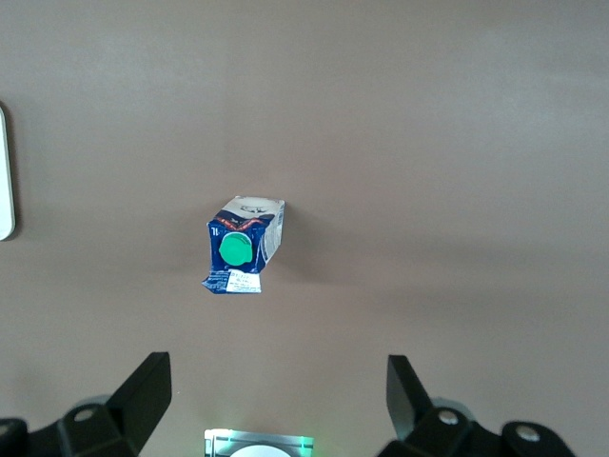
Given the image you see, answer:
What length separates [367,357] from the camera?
0.622 metres

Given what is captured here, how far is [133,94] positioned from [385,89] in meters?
0.362

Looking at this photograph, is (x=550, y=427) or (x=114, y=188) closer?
(x=114, y=188)

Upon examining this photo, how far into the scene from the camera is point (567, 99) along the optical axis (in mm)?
522

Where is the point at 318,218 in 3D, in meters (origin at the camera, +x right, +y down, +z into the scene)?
(0.017, -0.018, 0.567)

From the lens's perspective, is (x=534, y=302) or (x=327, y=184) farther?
(x=534, y=302)

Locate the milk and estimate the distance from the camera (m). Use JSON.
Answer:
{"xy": [243, 249], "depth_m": 0.370}

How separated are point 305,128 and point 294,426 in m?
0.514

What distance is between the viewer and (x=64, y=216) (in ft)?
1.872

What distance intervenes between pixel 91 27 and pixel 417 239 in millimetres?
561

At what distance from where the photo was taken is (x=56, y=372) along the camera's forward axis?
0.636m

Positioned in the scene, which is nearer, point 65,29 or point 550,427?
point 65,29

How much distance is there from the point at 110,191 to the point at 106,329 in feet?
0.776

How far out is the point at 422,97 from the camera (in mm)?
524

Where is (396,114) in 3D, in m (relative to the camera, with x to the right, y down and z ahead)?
(0.129, -0.166, 0.530)

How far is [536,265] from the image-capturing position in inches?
22.85

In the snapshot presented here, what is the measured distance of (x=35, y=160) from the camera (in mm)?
551

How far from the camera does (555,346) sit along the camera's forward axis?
24.13 inches
